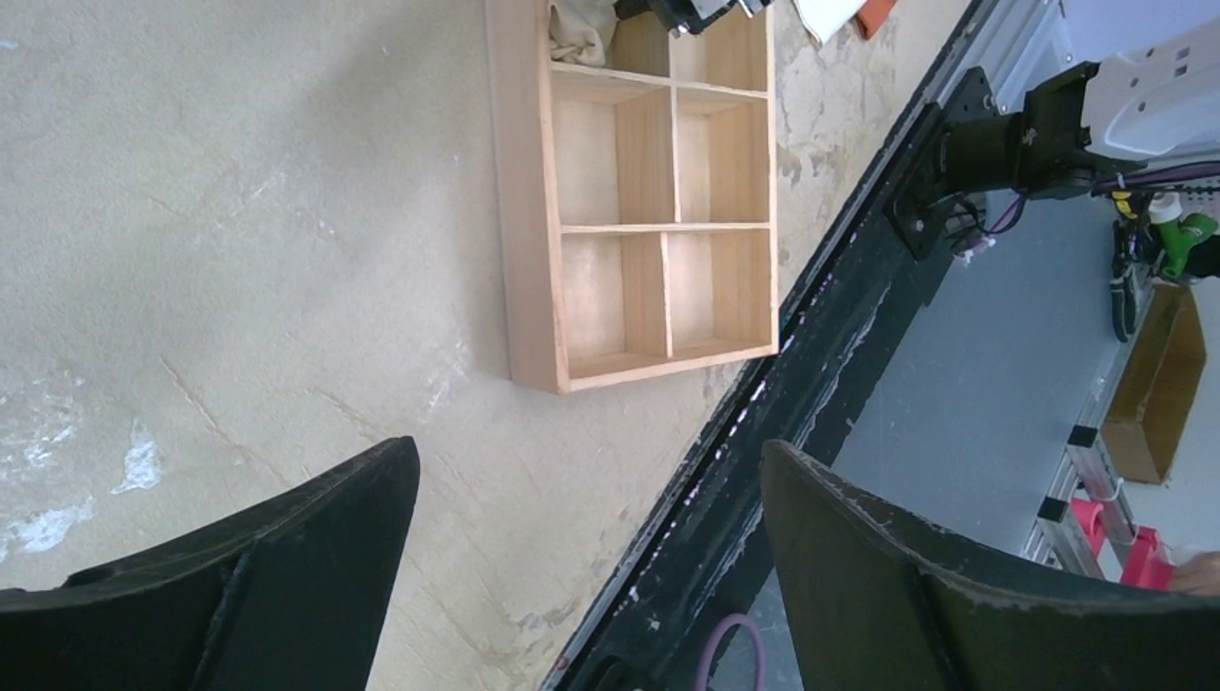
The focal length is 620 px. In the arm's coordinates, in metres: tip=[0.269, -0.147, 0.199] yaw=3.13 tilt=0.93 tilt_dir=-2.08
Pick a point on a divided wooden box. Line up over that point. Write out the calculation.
Divided wooden box: at (633, 140)
Going straight down, the gripper lands at: (392, 376)
Offset right in the image: about 0.130 m
Offset up in the image: about 0.132 m
Image right, in the arm's axes = (cos(yaw), sin(yaw)) = (cos(3.13), sin(3.13)) = (-1.000, 0.012)
Image up, in the arm's axes = (-sin(yaw), cos(yaw)) = (-0.012, -1.000)
Move = offset right * image right + offset up * image up = 0.130 * (-1.000, 0.012) + 0.132 * (-0.012, -1.000) = (-0.132, -0.130) m
Goal = tip + move = (0.269, -0.147) + (-0.132, -0.130) = (0.137, -0.277) m
Length of the move = sqrt((-0.132)^2 + (-0.130)^2) = 0.185 m
Lined up before moving (within 0.02 m)? 0.185 >= 0.02, so no
